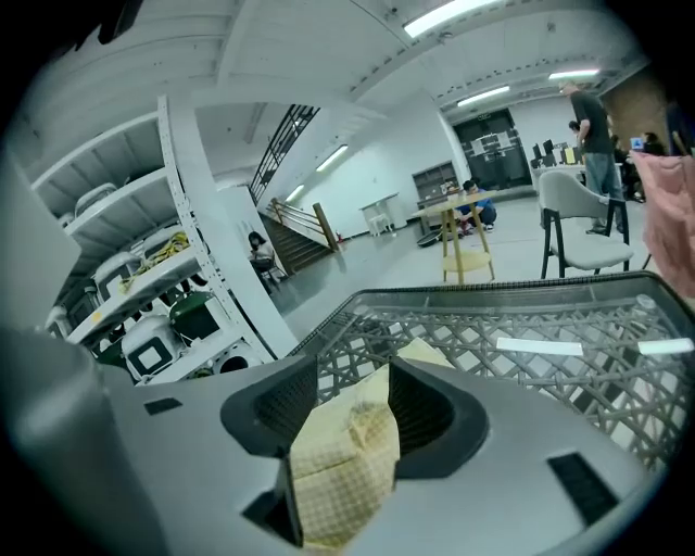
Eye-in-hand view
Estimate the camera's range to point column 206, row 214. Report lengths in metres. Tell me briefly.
Around 0.87 metres.

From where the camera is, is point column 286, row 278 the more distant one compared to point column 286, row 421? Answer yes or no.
yes

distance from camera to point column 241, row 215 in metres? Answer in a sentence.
It's 2.73 metres away.

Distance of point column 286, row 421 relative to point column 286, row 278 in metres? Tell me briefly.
Somewhere around 3.44 metres.

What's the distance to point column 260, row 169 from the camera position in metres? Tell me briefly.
Roughly 4.85 metres from the viewpoint.

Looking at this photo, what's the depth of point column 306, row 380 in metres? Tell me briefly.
About 0.09 metres from the camera.

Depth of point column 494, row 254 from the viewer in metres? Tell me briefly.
Estimated at 1.51 metres.

